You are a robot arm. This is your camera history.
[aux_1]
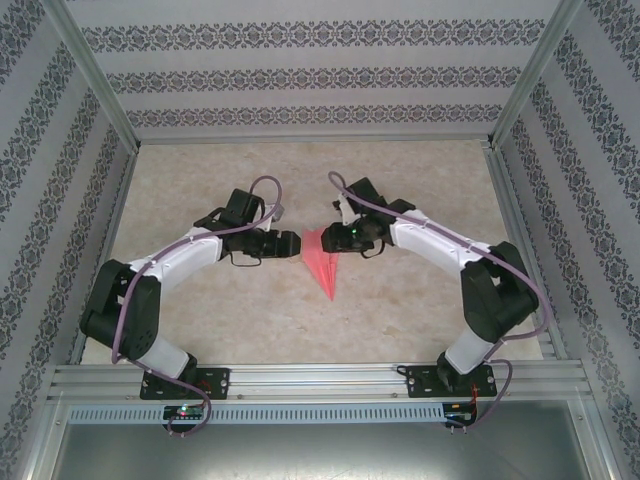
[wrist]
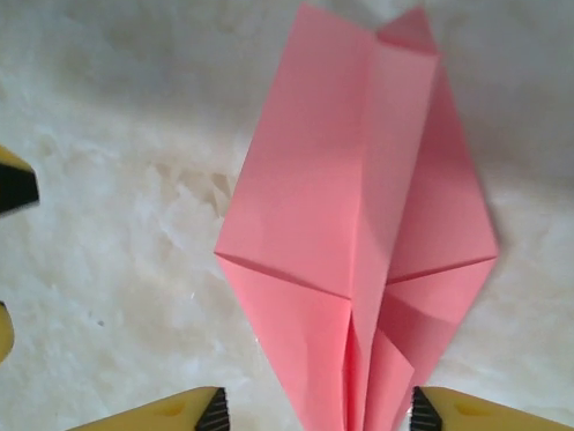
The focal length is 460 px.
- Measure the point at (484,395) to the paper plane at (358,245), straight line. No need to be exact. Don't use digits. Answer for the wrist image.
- Seventy-five millimetres.
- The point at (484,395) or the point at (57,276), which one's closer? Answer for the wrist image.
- The point at (484,395).
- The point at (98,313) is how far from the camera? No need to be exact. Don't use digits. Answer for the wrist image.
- Two hundred seventy-one millimetres.
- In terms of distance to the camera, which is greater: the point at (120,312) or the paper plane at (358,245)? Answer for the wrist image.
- The point at (120,312).
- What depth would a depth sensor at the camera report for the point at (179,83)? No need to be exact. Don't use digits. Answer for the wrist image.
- Two hundred thirty-one millimetres.
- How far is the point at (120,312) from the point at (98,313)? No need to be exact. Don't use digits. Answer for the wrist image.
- Nineteen millimetres.
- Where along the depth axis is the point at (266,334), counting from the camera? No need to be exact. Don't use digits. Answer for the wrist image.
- One hundred ninety-two millimetres.
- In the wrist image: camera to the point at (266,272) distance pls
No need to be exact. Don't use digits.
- One hundred eighty-five millimetres.
